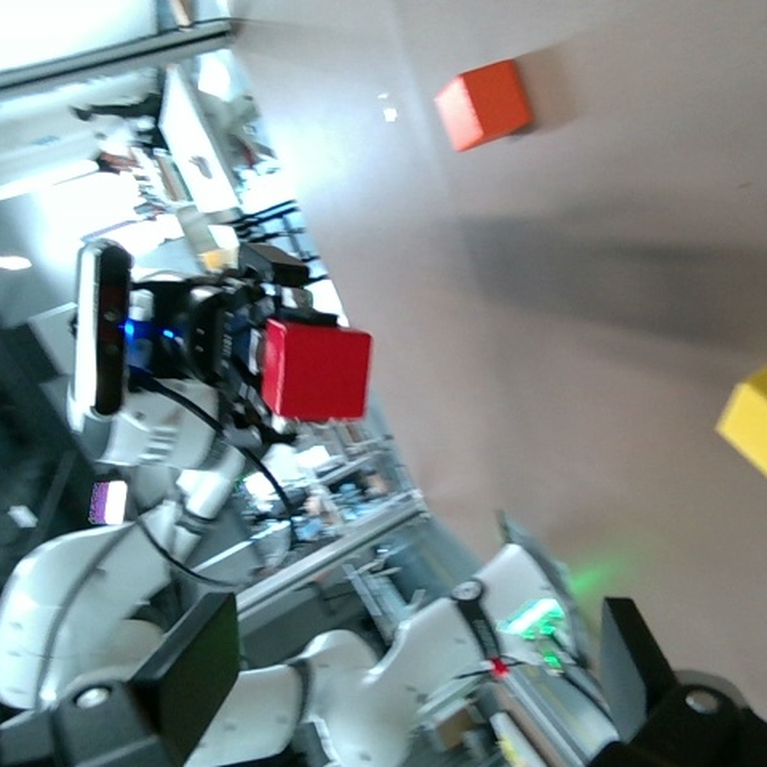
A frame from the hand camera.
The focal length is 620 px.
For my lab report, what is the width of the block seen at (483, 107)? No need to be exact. I'd say 7 centimeters.
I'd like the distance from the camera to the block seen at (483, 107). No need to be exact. Close to 47 centimeters.
